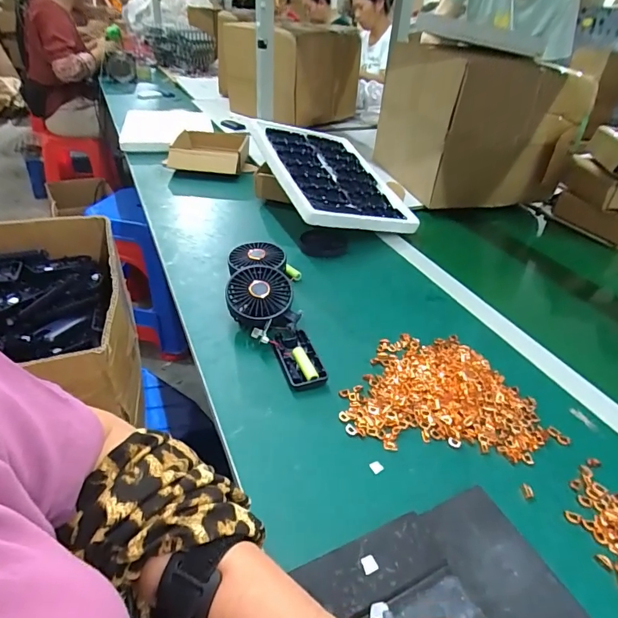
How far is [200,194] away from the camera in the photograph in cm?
93.0

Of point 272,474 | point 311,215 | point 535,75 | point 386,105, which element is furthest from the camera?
point 386,105

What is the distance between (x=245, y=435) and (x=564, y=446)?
329 mm

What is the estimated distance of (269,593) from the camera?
0.774ft

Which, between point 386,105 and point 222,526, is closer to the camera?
point 222,526

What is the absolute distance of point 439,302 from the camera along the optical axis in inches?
25.32

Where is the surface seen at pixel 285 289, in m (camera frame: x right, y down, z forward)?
(-0.030, -0.025, 0.563)

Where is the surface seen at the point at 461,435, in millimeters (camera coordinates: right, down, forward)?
(160, 133, 447)

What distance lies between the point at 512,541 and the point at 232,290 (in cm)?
40.1

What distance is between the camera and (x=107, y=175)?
2.08 m

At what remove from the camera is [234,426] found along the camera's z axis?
448mm

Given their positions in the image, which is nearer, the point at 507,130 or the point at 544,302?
the point at 507,130

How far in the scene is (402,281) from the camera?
0.68 m

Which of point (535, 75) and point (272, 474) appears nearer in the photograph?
point (272, 474)

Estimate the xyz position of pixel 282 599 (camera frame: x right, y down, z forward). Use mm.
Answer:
(-15, 159, 234)

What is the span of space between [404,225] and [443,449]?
1.536 ft

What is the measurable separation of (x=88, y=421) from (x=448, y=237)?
2.645 feet

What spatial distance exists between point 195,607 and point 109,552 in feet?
0.20

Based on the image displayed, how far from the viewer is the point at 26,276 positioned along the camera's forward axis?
2.018 feet

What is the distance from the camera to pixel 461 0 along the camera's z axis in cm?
149.2

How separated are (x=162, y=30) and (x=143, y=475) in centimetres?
216.0

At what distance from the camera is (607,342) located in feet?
3.04

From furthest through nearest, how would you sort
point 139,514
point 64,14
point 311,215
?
1. point 64,14
2. point 311,215
3. point 139,514
